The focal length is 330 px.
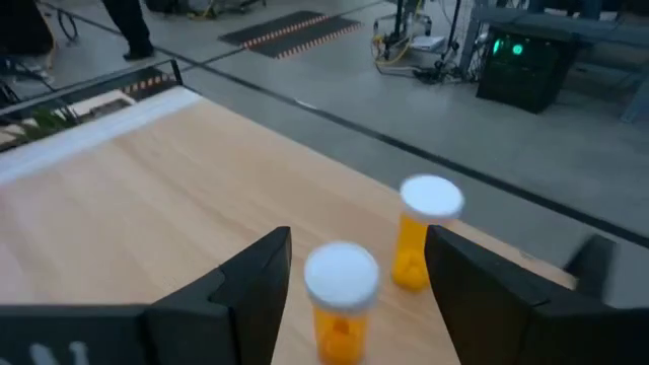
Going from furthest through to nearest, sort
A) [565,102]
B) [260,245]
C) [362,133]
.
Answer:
[565,102]
[362,133]
[260,245]

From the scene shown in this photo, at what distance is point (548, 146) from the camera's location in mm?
1925

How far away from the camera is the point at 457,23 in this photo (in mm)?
3000

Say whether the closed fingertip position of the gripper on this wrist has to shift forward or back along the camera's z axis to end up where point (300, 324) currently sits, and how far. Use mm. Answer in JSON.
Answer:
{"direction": "forward", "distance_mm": 52}

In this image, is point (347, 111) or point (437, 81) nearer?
point (347, 111)

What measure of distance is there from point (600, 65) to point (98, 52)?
4371 mm

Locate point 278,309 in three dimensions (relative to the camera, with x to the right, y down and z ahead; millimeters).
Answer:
(-14, 34, 90)

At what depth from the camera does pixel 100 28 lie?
384.0 centimetres

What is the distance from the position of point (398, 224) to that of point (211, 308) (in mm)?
165

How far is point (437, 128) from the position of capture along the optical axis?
212.3 centimetres

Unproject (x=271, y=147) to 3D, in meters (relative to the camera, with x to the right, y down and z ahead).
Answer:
(-0.049, -0.031, 0.277)

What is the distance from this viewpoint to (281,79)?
2771mm

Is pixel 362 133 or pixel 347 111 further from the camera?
pixel 347 111

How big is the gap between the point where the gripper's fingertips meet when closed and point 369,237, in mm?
94

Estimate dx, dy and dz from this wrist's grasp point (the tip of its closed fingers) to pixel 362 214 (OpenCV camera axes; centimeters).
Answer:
(1.1, 0.1, 10.6)

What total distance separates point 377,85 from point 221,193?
255.5 cm

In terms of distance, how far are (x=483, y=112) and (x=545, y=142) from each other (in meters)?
0.452

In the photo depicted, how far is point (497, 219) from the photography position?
1.490 metres

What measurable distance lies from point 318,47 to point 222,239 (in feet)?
11.294

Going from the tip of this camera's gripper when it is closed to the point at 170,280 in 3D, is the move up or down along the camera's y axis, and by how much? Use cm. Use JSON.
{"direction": "down", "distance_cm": 3.5}

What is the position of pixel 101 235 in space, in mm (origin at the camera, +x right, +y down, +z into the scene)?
(-145, 33, 208)

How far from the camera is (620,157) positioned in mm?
1824

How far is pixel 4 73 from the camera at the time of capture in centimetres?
270.5

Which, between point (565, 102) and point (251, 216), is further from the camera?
point (565, 102)

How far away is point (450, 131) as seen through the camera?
2094 millimetres

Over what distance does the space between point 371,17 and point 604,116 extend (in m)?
2.745

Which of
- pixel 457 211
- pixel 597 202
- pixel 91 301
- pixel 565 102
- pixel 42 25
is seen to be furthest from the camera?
pixel 42 25
